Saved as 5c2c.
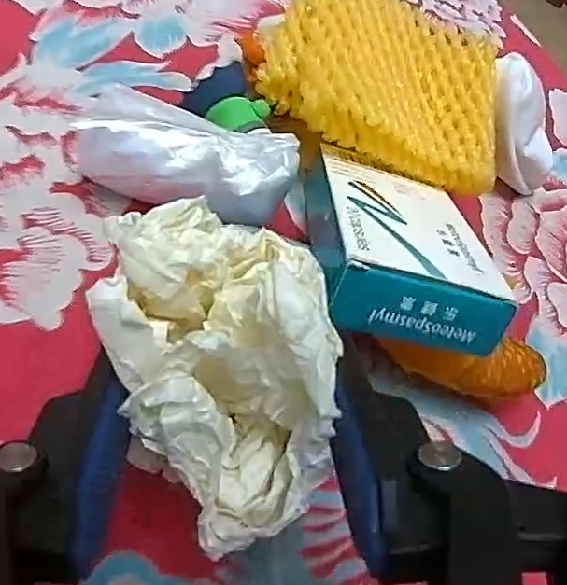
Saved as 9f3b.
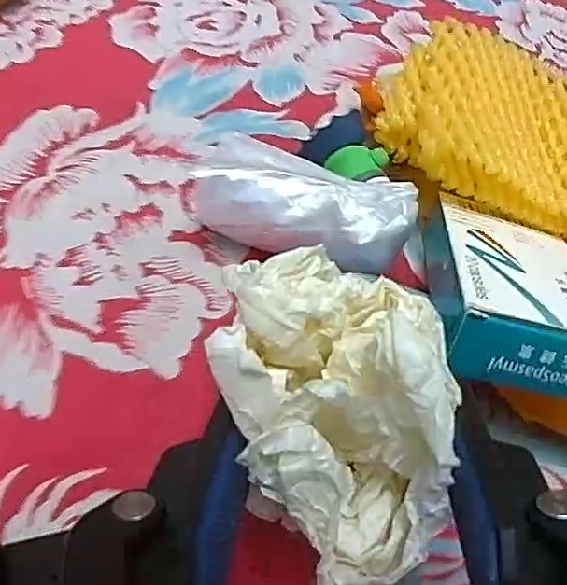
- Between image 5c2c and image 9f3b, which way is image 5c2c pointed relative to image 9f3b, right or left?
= right
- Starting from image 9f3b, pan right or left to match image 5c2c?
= right
